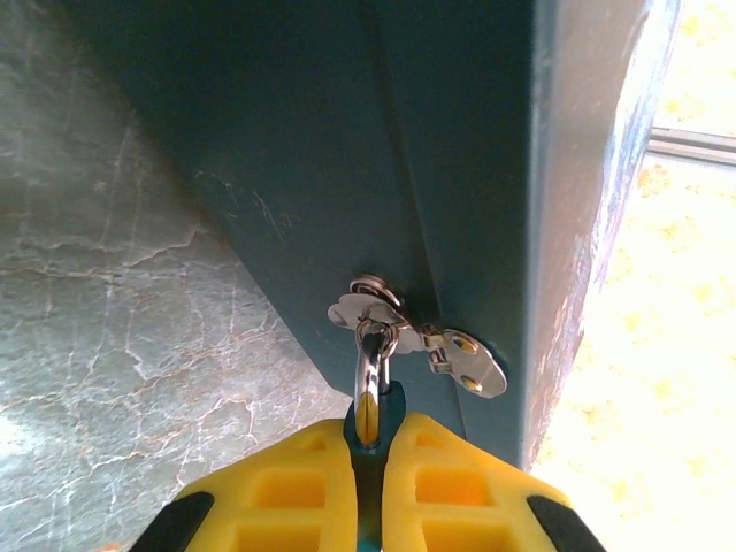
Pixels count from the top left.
Pixel [374, 242] lies at roughly 7.6 cm from the camera.
The range from the camera to the hasp at [460, 359] is 8.9 cm.
Checking pixel [457, 481] against pixel [593, 345], the one with less depth is pixel [457, 481].
The camera is separated from pixel [52, 36] by 7.8 cm.
In this photo, of pixel [688, 255] and pixel [239, 309], the one closer to the camera is pixel [239, 309].
